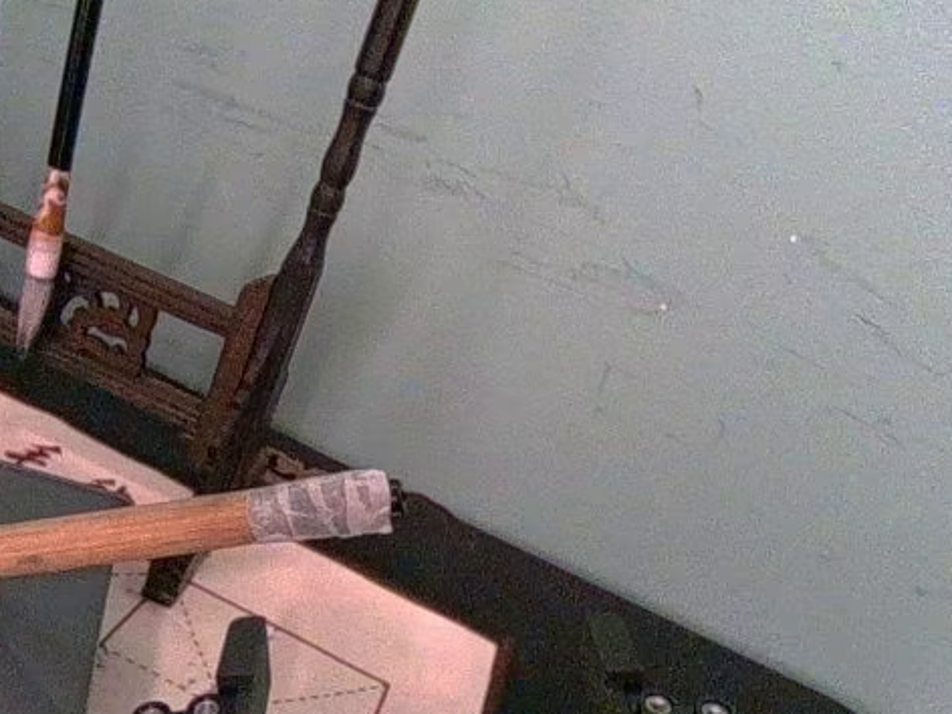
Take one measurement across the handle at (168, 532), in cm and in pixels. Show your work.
Physical size ≈ 1.3 cm
Edges: (165, 504), (171, 556)
Size in pixels = sqrt((171 - 165)^2 + (556 - 504)^2) = 52 px
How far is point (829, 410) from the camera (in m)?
0.378
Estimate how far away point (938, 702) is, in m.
0.414
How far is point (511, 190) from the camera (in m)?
0.382
